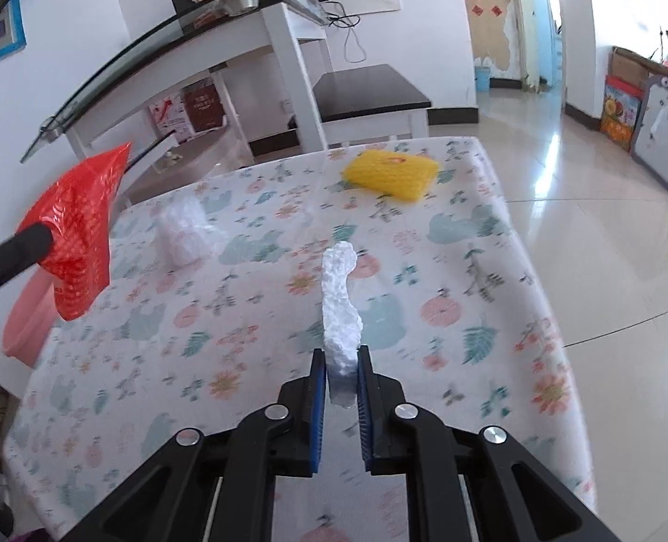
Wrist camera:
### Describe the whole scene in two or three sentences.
A black two-fingered gripper is in front of a surface covered with a floral cloth, with a lumpy white strip between its fingertips. A yellow textured item and a crumpled, see-through white item lie on the cloth, and a shiny red item is at the left beside a dark bar. Behind are a white table with a glass top, a bench with a dark seat, and a pale, glossy tiled floor.

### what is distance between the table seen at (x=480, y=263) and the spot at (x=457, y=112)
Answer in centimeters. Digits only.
176.0

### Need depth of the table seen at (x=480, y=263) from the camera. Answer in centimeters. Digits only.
16.6

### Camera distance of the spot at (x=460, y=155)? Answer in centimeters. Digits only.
25.2

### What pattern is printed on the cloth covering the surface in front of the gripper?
It has flowers, leaves and blue-grey shapes printed on a white background.

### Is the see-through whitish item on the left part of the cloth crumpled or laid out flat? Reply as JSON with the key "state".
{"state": "crumpled"}

